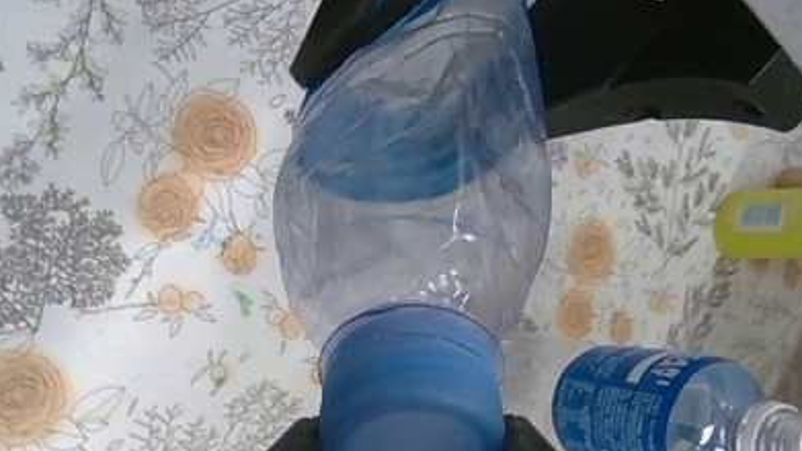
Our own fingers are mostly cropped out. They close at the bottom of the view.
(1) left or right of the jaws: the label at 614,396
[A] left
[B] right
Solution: B
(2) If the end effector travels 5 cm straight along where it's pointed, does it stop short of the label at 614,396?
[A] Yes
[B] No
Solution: A
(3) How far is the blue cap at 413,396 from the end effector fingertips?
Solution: 1.9 cm
